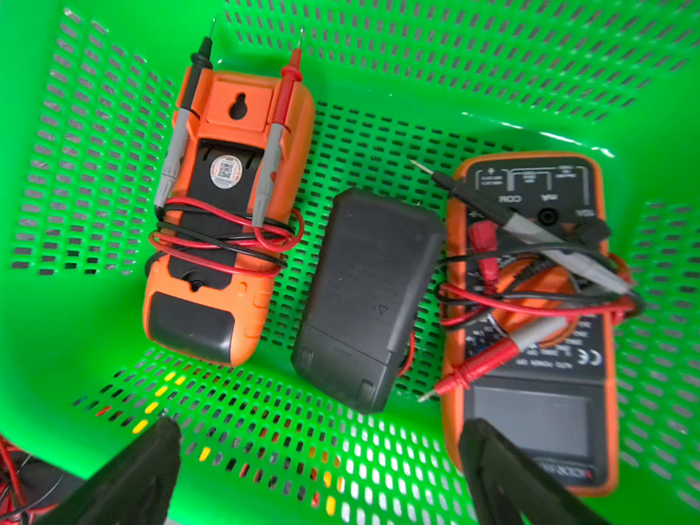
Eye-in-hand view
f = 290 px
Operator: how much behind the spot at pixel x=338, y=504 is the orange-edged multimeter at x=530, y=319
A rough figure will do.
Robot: 21 mm
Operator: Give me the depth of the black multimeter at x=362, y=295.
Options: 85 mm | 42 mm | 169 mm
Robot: 169 mm
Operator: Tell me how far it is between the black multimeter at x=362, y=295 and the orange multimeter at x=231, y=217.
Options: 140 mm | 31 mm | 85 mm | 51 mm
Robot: 85 mm
